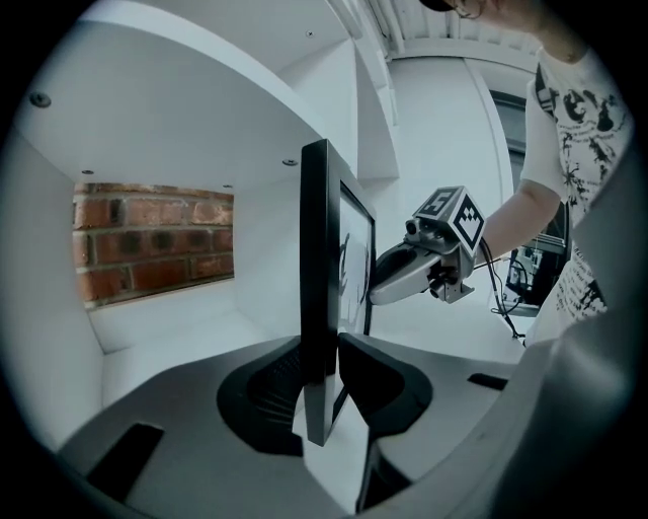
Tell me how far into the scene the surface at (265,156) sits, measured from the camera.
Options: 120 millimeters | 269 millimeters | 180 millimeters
120 millimeters
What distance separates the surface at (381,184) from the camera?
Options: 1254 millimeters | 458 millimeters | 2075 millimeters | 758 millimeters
758 millimeters
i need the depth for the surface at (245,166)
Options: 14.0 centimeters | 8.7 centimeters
14.0 centimeters
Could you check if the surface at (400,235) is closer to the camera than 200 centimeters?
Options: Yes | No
Yes
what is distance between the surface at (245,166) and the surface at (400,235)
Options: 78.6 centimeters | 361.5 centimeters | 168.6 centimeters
78.6 centimeters
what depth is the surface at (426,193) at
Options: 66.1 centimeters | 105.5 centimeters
66.1 centimeters
